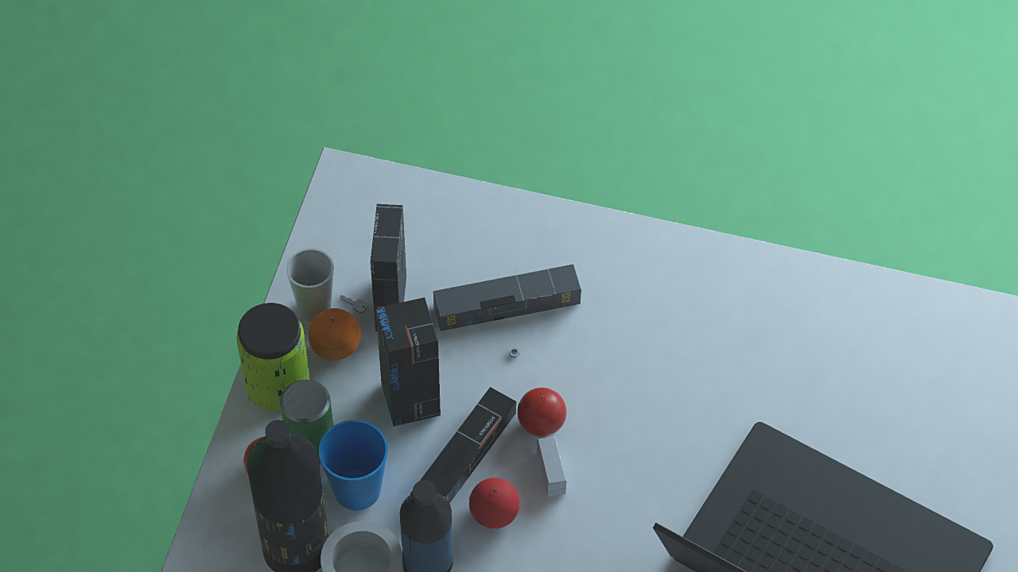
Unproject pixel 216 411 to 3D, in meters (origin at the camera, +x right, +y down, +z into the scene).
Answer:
(-0.523, 0.226, 3.885)

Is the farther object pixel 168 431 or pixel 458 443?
pixel 168 431

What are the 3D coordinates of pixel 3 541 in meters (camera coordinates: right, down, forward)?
(-0.871, 0.441, 3.738)

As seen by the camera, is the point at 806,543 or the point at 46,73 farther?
the point at 46,73

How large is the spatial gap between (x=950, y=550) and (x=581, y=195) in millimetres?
1479

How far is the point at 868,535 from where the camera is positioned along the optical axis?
2.855m

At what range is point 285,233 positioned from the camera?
4.101m

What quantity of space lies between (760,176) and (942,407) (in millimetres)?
1271

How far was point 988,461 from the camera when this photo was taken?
293.1 cm

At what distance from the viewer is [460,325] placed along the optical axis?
303.5 cm

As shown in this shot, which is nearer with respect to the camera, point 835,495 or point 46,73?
point 835,495

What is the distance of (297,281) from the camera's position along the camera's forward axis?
3021 millimetres

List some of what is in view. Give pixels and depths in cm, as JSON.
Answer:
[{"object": "box", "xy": [471, 443], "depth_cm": 289.9}, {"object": "cup", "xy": [311, 281], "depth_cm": 303.9}]

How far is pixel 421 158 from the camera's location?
4.201m

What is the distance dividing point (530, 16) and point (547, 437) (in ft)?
5.504

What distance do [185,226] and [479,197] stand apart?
1101 millimetres

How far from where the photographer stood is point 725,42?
14.337ft

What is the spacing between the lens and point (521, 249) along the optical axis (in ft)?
10.220
